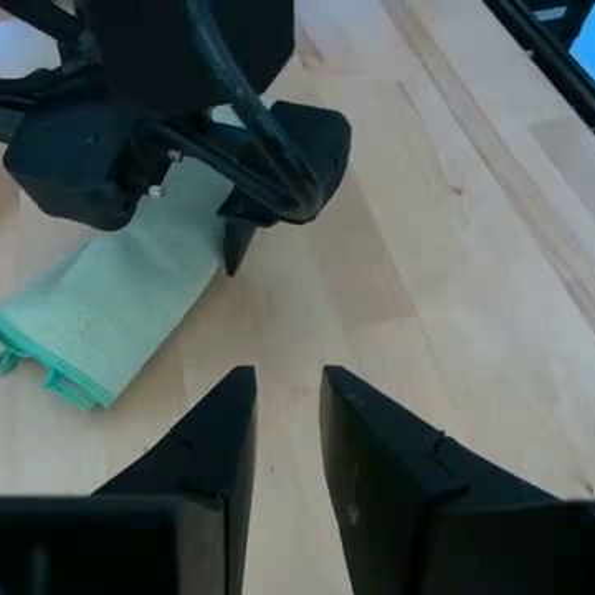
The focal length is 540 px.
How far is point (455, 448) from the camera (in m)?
0.070
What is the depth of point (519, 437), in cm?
28.1
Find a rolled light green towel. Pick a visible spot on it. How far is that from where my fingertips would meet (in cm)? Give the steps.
Where the fingertips would meet: at (290, 396), depth ≈ 11.0 cm
Rolled light green towel: at (113, 298), depth ≈ 28.4 cm
Forward = object depth − fingertip depth = 28.4 − 11.0 = 17.4 cm
Right of the fingertips ≈ -7.8 cm
Down from the fingertips ≈ -2.2 cm
Total distance = √(forward² + right² + down²) = √(17.4² + (-7.8)² + (-2.2)²) = 19.2 cm
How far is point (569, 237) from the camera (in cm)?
35.0
